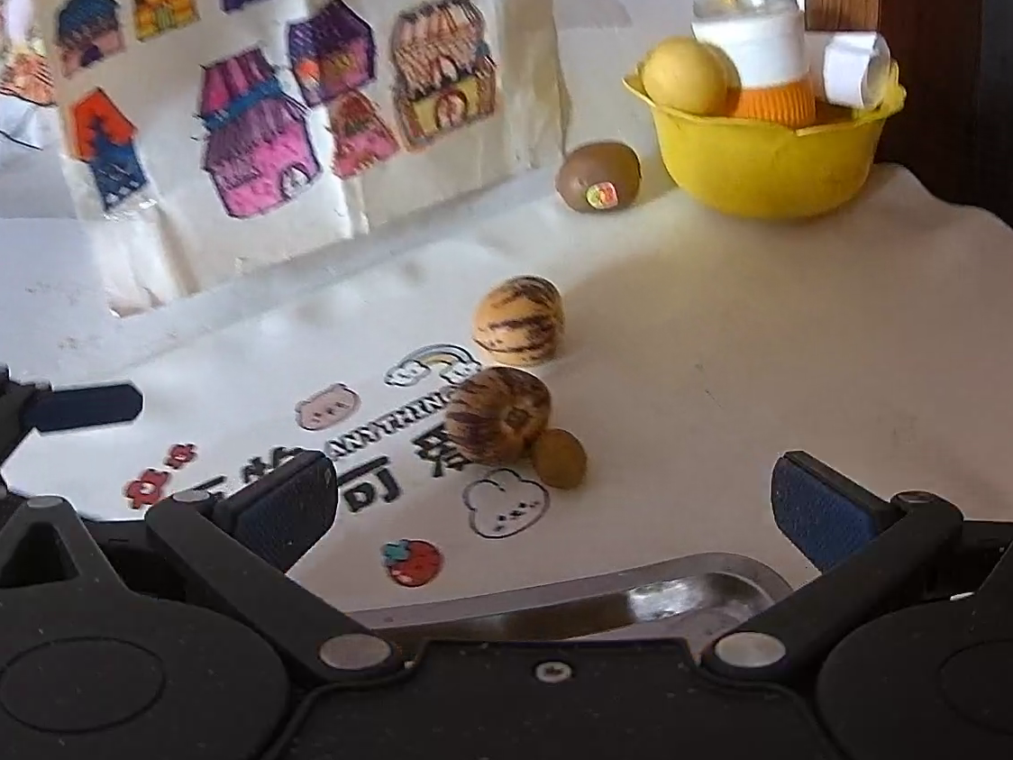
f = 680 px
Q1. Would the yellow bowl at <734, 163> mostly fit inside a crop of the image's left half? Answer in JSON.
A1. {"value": "no"}

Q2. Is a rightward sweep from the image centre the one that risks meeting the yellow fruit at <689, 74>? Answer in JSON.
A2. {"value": "yes"}

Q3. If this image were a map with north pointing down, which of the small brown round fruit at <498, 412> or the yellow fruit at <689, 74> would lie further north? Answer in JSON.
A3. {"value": "the small brown round fruit"}

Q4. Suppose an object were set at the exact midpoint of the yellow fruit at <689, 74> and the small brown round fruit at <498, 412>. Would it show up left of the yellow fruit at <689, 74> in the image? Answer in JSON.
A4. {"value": "yes"}

